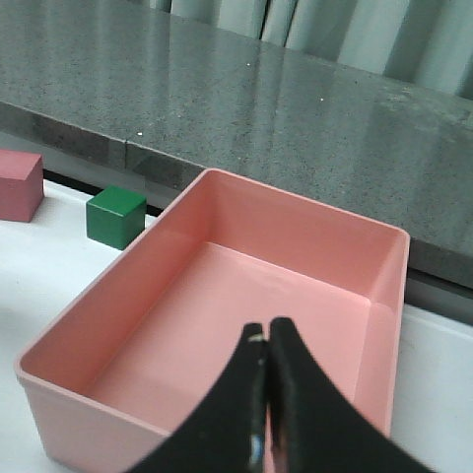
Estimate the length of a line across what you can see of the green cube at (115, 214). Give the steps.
Physical size ≈ 6.6 cm
Endpoints: (107, 243), (123, 189)
Size in the image = √((123 − 107)² + (243 − 189)²) = 56 px
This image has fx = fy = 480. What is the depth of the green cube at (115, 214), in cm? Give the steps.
Distance = focal length × physical size / size in the image = 480 × 6.6 / 56 = 56.6 cm
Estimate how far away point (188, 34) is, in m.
1.027
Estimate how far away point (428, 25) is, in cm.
105.1
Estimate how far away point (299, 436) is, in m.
0.069
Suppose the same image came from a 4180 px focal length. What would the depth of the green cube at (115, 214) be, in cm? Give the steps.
Distance = focal length × physical size / size in the image = 4180 × 6.6 / 56 = 492.6 cm
